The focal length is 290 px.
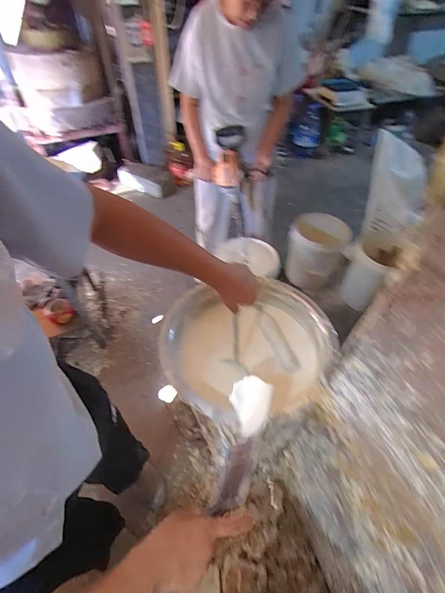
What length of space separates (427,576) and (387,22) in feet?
8.350

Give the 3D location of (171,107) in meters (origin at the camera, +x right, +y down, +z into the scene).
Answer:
(-0.326, -1.211, 1.881)

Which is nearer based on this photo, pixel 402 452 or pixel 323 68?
pixel 402 452

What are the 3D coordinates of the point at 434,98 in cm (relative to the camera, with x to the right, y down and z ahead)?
(149.3, -139.4, 206.4)

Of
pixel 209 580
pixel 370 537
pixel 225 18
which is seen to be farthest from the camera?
pixel 225 18

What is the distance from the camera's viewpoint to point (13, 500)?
0.816ft

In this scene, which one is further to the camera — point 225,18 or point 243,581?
point 225,18

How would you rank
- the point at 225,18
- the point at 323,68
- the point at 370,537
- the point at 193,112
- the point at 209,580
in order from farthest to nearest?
the point at 323,68
the point at 193,112
the point at 225,18
the point at 209,580
the point at 370,537

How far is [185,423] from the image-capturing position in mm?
1252

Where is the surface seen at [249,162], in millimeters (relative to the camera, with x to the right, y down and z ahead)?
(107, -541, 1186)

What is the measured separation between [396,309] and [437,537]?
0.326m

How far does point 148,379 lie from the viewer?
1.395 m

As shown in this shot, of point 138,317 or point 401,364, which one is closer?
point 401,364

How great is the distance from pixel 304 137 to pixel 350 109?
42.3 cm

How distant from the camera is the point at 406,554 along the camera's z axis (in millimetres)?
484

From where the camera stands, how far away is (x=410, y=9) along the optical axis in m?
1.633

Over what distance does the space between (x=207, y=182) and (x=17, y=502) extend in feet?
4.020

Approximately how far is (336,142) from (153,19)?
1399mm

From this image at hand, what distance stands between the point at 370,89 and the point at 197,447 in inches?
97.87

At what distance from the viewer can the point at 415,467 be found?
1.360ft

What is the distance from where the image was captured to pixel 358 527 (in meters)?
0.604

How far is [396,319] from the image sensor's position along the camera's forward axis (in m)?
0.383

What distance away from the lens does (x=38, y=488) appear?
0.933 feet
